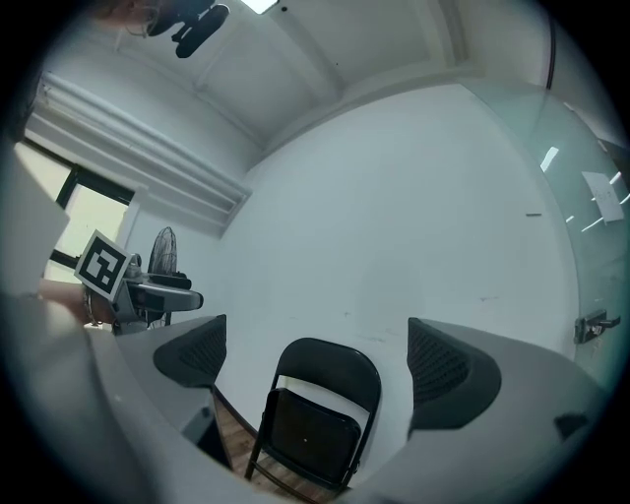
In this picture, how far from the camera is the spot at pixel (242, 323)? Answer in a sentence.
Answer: The spot at pixel (242, 323) sits about 36.1 inches away.
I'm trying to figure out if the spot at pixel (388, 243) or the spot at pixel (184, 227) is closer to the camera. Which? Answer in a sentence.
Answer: It's the spot at pixel (388, 243).
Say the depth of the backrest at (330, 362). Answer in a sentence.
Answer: It's about 19.3 inches away.
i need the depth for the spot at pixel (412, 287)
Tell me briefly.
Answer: 17.8 inches, roughly.
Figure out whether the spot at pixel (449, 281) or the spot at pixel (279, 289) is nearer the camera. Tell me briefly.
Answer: Closer: the spot at pixel (449, 281)
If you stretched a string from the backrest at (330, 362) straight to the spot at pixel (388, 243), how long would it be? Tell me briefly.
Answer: Around 20.3 inches, point to point.
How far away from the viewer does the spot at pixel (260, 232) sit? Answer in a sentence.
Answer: I'd estimate 42.7 inches.
